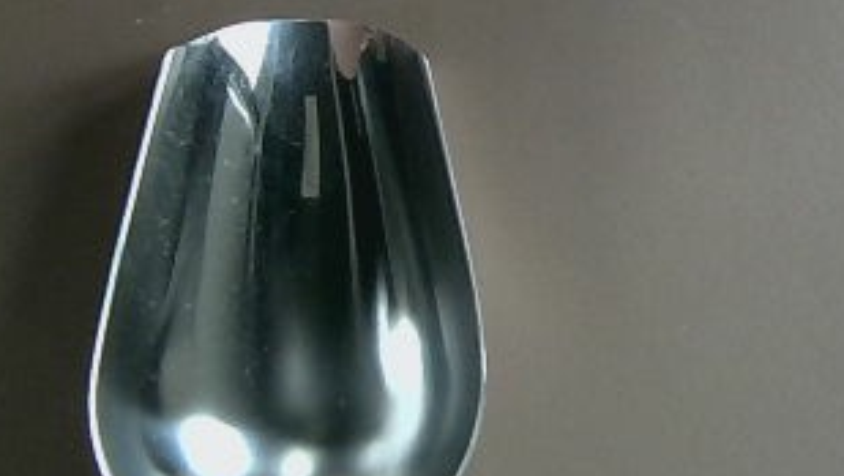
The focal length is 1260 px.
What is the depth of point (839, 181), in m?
0.375
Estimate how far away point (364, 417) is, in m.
0.334
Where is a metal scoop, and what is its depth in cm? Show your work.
Pixel: (285, 389)
Opposite edges: (91, 403), (479, 403)
Size in pixels = 479 - 91 = 388 px
Physical size: about 9.7 cm
Depth = focal length * physical size / size in pixels = 1260 * 9.7 / 388 = 31.5 cm
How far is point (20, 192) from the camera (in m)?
0.353
